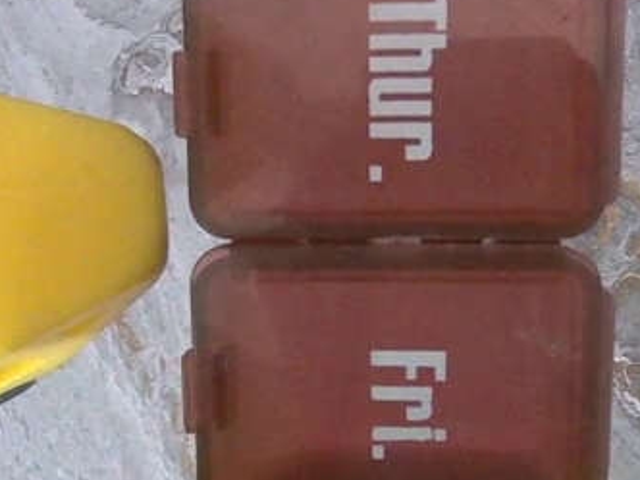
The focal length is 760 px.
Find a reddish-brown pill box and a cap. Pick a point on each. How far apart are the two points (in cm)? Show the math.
Reddish-brown pill box: pixel (384, 80), depth ≈ 6.7 cm
Cap: pixel (378, 388), depth ≈ 7.0 cm
Gap across the image ≈ 2.8 cm
Depth gap = 7.0 − 6.7 = 0.3 cm
Distance = √(gap across the image² + depth gap²) = √(2.8² + 0.3²) = 2.8 cm
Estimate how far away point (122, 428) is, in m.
0.256
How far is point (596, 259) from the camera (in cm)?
19.0
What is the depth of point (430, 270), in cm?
6.8
